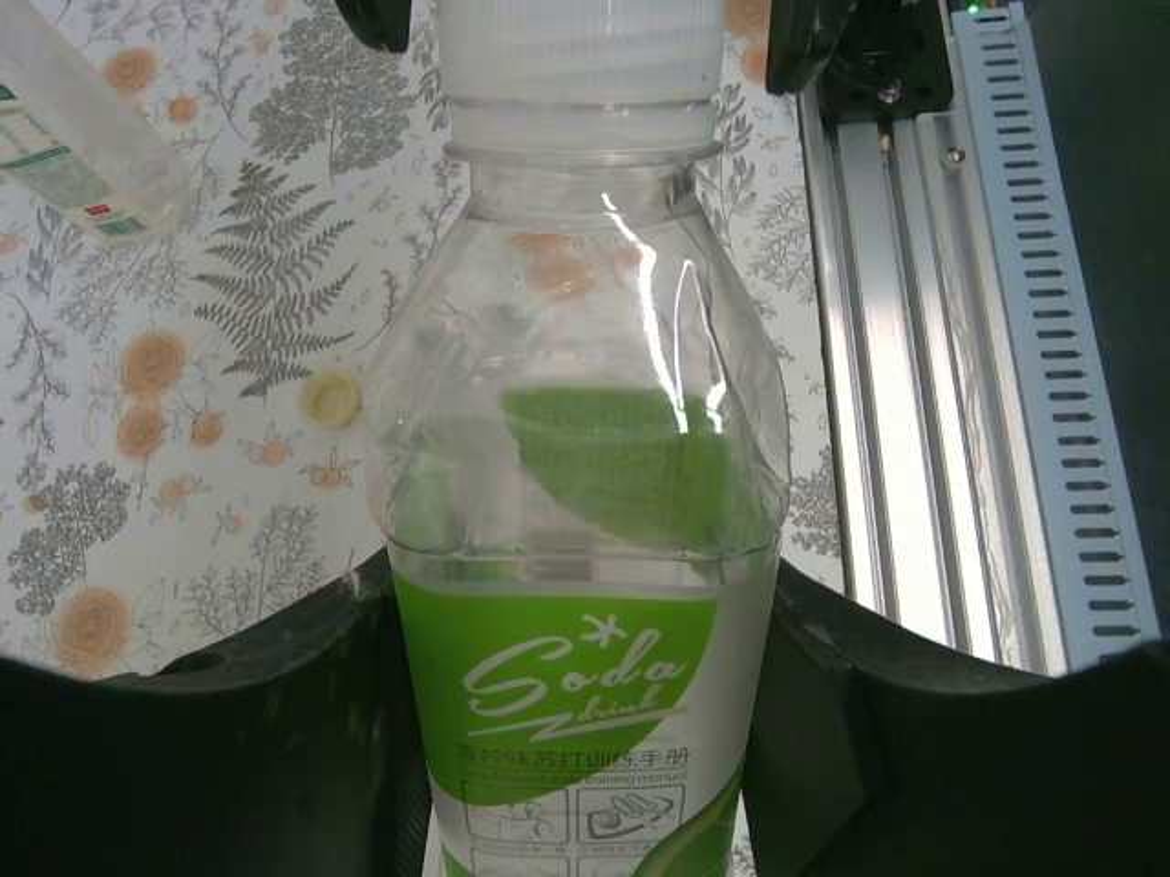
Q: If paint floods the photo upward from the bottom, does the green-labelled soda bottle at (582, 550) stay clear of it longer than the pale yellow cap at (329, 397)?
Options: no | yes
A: no
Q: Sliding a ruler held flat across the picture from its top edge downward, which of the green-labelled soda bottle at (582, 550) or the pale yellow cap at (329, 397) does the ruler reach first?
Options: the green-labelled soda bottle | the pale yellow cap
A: the pale yellow cap
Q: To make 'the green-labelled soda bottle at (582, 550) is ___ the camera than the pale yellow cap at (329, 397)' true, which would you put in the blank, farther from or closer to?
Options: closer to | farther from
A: closer to
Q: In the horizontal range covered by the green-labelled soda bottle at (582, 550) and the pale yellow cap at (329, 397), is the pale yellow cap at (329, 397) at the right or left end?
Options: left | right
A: left
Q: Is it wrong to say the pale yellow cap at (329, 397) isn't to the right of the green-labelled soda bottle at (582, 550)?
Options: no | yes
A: no
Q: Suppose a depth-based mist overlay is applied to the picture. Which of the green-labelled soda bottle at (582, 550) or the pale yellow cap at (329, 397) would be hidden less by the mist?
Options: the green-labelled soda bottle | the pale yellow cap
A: the green-labelled soda bottle
